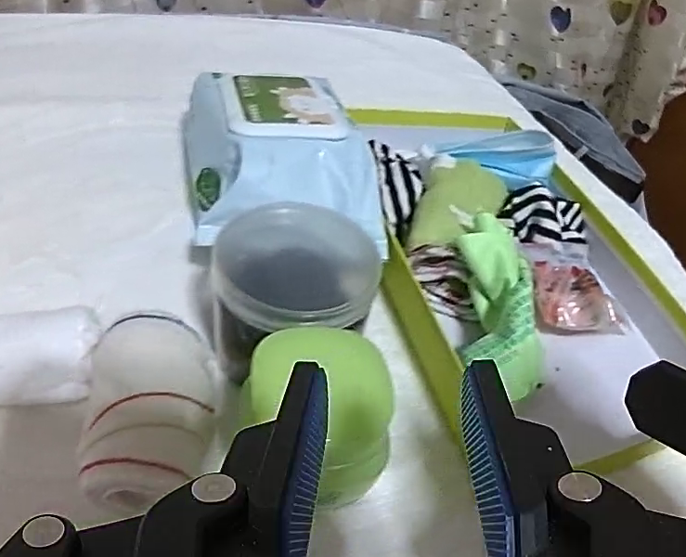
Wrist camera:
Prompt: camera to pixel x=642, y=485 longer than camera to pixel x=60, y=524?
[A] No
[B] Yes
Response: B

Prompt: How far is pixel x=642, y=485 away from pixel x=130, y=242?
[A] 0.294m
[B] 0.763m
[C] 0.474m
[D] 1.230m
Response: A

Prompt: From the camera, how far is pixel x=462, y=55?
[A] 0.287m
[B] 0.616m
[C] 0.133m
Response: B

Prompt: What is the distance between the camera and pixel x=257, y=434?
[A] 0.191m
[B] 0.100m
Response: B

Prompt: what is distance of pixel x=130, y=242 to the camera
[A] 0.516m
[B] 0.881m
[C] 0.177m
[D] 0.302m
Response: D

